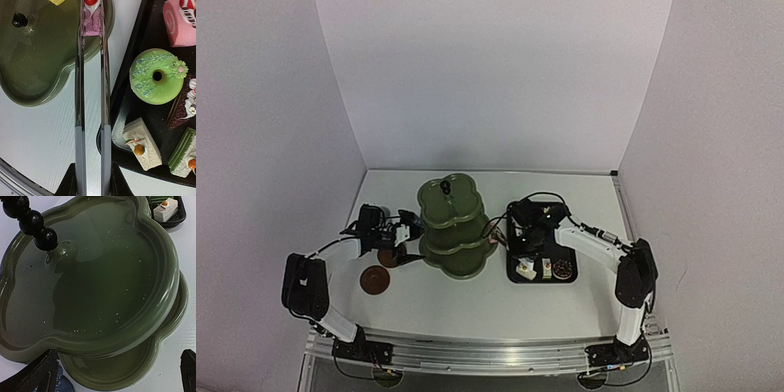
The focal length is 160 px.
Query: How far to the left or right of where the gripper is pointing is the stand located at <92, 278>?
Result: Should be 0.9 inches to the left.
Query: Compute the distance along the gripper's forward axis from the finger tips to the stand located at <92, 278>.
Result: Still 2.3 inches.
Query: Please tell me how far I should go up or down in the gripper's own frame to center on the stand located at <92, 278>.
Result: Target offset 1.2 inches up.
